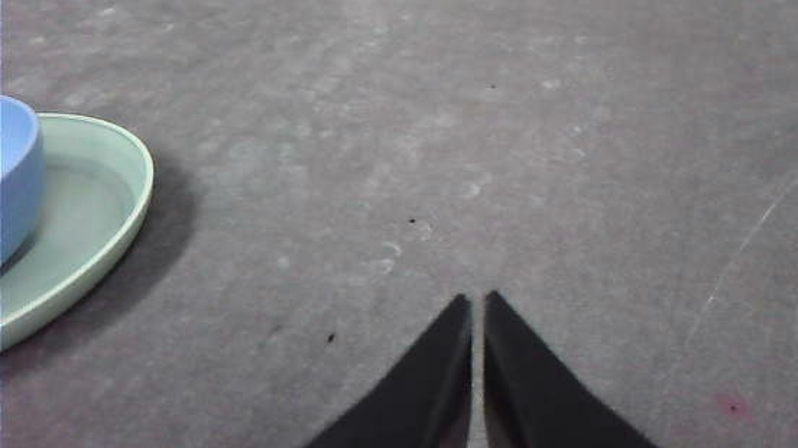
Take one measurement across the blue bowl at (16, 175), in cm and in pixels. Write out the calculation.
Actual size ≈ 6.9 cm
Edge pixels: (22, 101), (22, 244)
Apparent size = 244 - 101 = 143 px
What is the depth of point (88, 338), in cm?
27.2
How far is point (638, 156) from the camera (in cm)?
38.2
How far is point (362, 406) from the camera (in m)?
0.083
